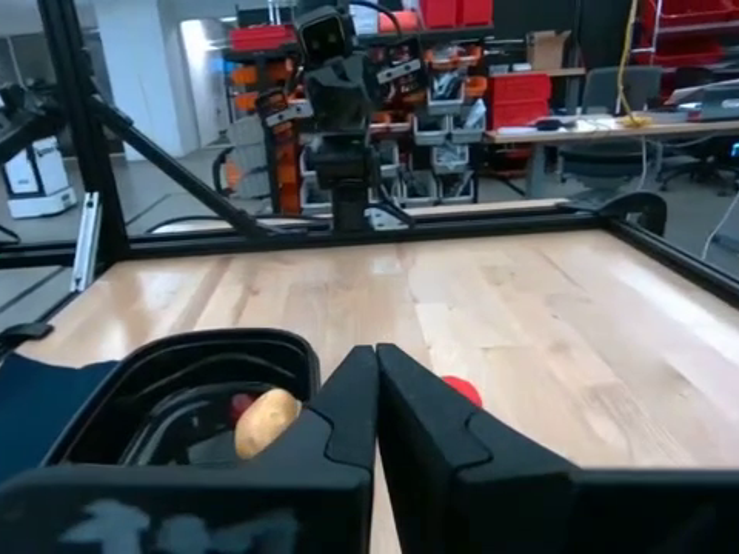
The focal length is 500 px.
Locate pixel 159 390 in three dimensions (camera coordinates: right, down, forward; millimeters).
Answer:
(-161, 87, 369)

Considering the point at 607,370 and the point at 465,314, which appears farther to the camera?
the point at 465,314

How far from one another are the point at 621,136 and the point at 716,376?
1.987 meters

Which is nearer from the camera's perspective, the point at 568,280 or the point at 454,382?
the point at 454,382

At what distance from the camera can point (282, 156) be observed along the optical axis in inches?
99.30

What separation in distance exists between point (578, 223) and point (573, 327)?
0.301 meters

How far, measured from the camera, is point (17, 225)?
10.720 feet

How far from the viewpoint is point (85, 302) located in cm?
56.9

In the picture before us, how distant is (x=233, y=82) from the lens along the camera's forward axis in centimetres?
252.7

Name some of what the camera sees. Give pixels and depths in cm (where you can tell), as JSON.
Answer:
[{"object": "tupperware", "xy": [183, 383], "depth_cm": 38.0}, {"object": "red ball", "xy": [462, 388]}, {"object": "tan-orange ball", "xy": [265, 422], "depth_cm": 31.3}]

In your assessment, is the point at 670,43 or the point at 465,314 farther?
the point at 670,43

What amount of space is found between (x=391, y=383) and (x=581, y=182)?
3.115 meters

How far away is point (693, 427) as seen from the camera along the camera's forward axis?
353mm

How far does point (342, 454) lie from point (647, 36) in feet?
14.899

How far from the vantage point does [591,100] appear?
286.4 cm

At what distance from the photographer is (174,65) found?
14.650 feet

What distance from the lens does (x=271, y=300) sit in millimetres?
558

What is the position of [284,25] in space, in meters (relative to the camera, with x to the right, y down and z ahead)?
(-0.426, -1.248, 2.438)
